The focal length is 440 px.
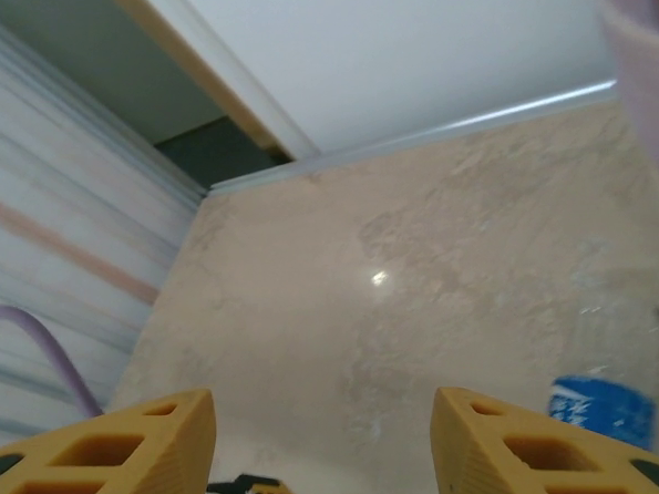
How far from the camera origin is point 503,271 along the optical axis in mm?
463

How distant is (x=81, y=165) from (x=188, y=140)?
2787mm

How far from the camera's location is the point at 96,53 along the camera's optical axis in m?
2.866

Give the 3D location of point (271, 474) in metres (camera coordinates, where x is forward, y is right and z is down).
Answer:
(0.492, -0.066, 0.260)

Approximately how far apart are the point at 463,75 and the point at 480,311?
1.219ft

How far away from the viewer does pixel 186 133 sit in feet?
11.511

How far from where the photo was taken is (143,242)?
2.958 feet

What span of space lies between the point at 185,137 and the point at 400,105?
10.296 feet

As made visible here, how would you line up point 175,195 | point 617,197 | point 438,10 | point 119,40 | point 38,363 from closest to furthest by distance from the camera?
point 617,197, point 438,10, point 38,363, point 175,195, point 119,40

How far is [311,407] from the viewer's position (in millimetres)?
510

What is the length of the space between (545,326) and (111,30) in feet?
10.080

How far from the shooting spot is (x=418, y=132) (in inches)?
26.22

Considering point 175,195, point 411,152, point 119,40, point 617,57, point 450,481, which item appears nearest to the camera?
point 450,481

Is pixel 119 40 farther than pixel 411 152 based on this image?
Yes

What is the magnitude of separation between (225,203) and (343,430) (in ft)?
1.835

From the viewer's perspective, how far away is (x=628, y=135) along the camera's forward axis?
464mm

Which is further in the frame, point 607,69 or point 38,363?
point 38,363

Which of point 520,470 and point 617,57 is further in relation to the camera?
point 617,57

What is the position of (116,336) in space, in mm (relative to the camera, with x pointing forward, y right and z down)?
(842, -417, 175)

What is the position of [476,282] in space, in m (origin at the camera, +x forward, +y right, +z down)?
(0.475, 0.159, 0.039)

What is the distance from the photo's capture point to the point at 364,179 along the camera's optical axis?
2.212ft

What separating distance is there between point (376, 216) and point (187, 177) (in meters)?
0.529

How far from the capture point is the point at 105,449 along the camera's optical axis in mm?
72
